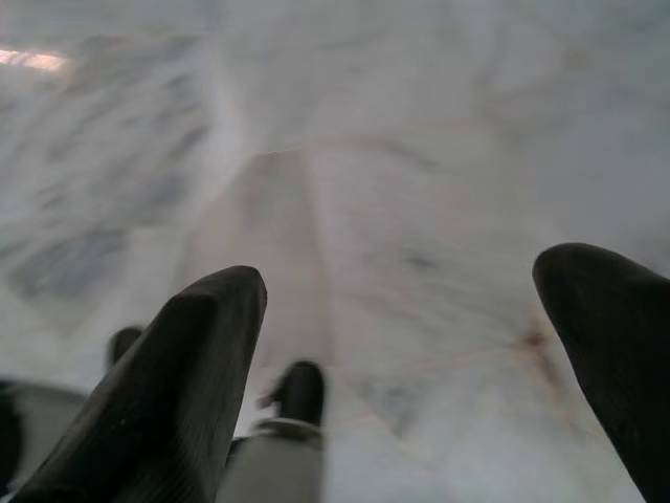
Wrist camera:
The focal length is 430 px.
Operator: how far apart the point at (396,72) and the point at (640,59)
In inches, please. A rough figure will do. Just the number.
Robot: 19
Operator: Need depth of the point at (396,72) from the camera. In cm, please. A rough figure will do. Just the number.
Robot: 81
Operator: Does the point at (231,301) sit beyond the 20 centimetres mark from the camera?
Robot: No.
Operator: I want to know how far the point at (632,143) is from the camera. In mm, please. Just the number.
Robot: 824
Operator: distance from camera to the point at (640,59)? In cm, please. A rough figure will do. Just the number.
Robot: 83
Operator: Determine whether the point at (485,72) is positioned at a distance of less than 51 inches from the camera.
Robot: Yes.
